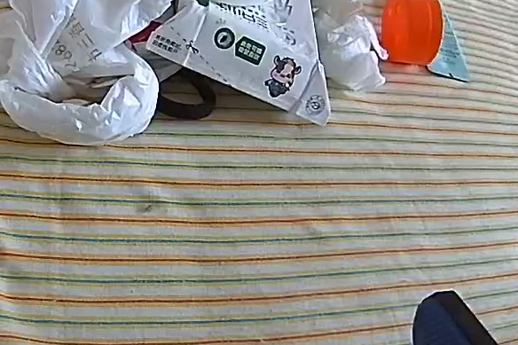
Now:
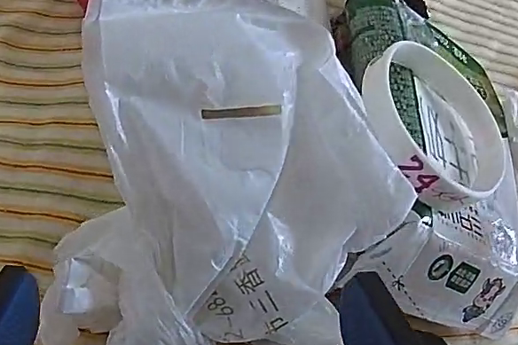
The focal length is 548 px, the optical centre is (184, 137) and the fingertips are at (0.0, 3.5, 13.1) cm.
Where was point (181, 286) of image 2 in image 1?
[38, 39]
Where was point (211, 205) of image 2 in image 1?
out of view
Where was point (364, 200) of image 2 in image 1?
out of view
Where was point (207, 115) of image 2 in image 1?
out of view
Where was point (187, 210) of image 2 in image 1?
out of view
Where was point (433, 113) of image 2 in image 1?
out of view
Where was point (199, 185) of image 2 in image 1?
out of view
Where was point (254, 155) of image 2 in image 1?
out of view
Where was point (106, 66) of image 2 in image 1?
out of view
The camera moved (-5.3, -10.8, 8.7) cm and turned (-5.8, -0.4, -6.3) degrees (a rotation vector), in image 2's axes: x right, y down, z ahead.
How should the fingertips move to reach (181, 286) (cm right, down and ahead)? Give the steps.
In image 1: (38, 39)
Lens distortion: small
With the camera's turn undone = (38, 39) rotated by (5.8, 0.4, 6.3) degrees = (53, -35)
Shift in y = -35 - 286 = -321 px
Pixels from centre = -35 - 137 = -172 px
Depth = (focal length · move down - pixels from centre · move ahead) / shift = (548 · (-10.8) - (-172) · 8.7) / (-321) = (-5918.4 - (-1496.4)) / (-321) = -4422 / (-321) = 13.8 cm
Right of the camera = (x - centre x) · depth / focal length = (181 - 184) · 13.8 / 548 = -0.1 cm
Down from the camera = (y - centre y) · depth / focal length = (286 - 137) · 13.8 / 548 = 3.8 cm
From the fingertips = (right, down, depth) - fingertips = (-0.1, 3.8, 13.8) - (0.0, 3.5, 13.1) = (-0.1, 0.3, 0.7) cm
If I closed now, would that point be between the fingertips? maybe
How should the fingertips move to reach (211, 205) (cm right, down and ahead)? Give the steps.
In image 1: out of view, so can't triangulate
Depth by eye ≈ 12.7 cm
Right of the camera = (x - centre x) · depth / focal length = (211 - 184) · 12.7 / 548 = 0.6 cm
Down from the camera = (y - centre y) · depth / focal length = (205 - 137) · 12.7 / 548 = 1.6 cm
From the fingertips = (right, down, depth) - fingertips = (0.6, 1.6, 12.7) - (0.0, 3.5, 13.1) = (0.6, -1.9, -0.4) cm
If I closed now, would that point be between the fingertips? no
